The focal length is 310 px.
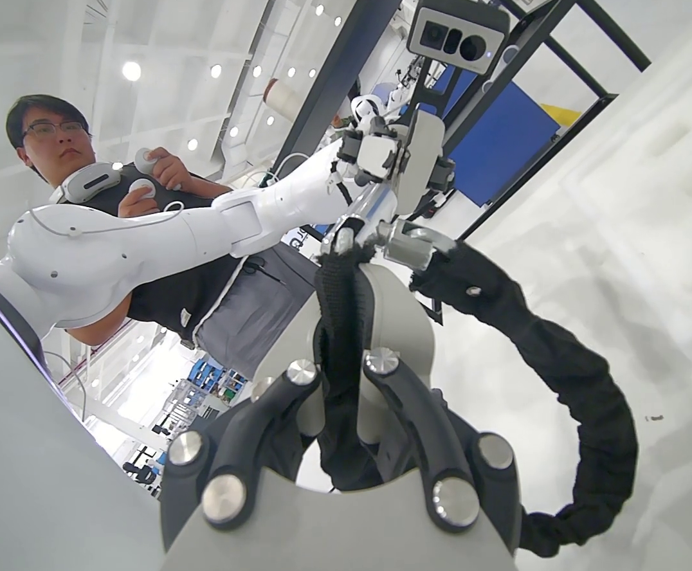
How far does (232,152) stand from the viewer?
5.43m

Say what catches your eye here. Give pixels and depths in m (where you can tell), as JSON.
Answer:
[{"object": "silver lock cylinder", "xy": [406, 247], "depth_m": 0.120}, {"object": "white foam tray", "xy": [691, 173]}]

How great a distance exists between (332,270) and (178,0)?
5.34 metres

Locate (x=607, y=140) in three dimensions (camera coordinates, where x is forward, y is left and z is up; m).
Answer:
(0.369, -0.340, 0.189)

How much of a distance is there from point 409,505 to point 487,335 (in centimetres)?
43.4

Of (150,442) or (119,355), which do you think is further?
(119,355)

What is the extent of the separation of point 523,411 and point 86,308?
50.0 cm

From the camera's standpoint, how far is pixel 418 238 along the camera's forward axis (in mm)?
123

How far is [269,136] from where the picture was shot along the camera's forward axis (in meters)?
5.57

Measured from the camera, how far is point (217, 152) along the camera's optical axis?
5378 mm

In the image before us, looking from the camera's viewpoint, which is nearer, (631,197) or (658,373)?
(658,373)

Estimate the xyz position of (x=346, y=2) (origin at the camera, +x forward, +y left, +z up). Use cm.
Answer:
(510.0, -0.2, 490.8)

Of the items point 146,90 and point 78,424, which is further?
point 146,90

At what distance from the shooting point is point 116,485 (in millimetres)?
278

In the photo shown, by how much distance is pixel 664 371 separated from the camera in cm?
21.8

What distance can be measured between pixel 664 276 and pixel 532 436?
0.605 ft

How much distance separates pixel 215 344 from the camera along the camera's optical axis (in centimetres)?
78.8

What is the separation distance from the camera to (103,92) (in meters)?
3.57
